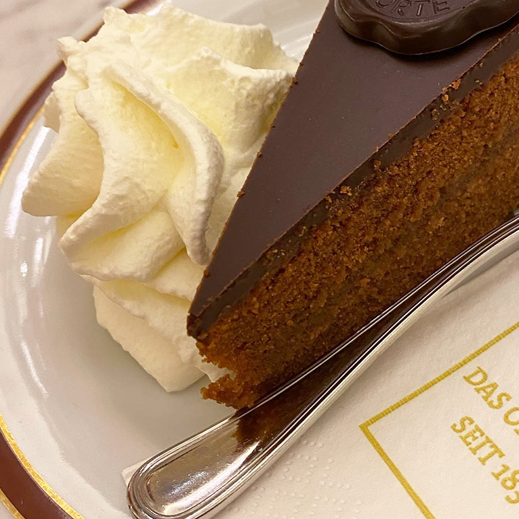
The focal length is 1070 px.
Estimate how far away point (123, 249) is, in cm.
18.7
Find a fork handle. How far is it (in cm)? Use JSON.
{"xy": [306, 396], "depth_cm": 17.7}
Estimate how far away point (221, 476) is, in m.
0.165
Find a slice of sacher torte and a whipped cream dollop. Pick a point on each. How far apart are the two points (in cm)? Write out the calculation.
Slice of sacher torte: at (419, 118), depth ≈ 18.2 cm
Whipped cream dollop: at (154, 167), depth ≈ 18.8 cm
Gap across the image ≈ 4.7 cm
Depth gap = 18.8 − 18.2 = 0.6 cm
Total distance = √(gap across the image² + depth gap²) = √(4.7² + 0.6²) = 4.7 cm
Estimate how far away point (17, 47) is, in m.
0.261
